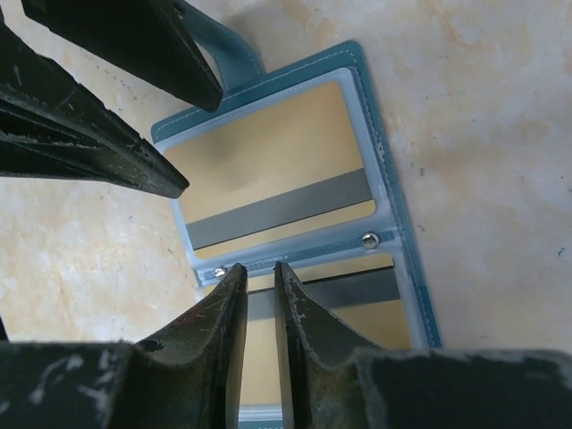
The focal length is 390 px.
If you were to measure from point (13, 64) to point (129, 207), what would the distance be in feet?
0.403

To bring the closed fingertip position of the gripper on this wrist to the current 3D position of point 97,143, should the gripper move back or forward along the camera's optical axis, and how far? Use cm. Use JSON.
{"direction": "back", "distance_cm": 3.5}

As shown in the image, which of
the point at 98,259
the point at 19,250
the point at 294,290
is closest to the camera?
the point at 294,290

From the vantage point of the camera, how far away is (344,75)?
147mm

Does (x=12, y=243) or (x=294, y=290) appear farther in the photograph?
(x=12, y=243)

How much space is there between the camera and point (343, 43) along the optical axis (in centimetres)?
15.3

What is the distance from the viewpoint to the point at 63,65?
8.05 inches

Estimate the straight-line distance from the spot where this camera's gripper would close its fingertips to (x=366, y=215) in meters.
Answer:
0.046

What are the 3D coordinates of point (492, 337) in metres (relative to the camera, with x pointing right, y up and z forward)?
(0.080, -0.047, 0.151)

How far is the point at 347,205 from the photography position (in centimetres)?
15.3

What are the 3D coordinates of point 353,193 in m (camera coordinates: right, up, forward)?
(0.026, 0.008, 0.151)

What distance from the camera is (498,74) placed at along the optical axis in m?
0.140

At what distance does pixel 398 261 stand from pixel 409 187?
0.098 feet

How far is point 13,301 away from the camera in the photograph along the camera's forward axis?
0.242 m

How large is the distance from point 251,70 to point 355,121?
0.053 meters

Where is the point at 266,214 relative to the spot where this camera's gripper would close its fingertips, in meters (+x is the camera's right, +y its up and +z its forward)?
(0.001, 0.022, 0.016)

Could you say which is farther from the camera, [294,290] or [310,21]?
[310,21]

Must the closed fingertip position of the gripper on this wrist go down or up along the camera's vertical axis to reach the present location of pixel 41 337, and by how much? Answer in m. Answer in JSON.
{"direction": "down", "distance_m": 0.057}

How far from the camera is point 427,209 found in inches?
6.02

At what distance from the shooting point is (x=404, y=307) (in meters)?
0.146

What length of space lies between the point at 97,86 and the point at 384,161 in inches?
6.00

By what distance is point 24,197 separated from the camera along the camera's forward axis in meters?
0.227

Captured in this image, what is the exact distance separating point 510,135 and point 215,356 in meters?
0.130

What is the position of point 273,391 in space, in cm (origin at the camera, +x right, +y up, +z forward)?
(-0.6, -7.6, 16.5)

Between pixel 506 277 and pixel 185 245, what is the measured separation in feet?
0.444

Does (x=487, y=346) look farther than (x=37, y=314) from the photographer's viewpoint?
No

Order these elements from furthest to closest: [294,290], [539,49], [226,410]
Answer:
[539,49]
[294,290]
[226,410]
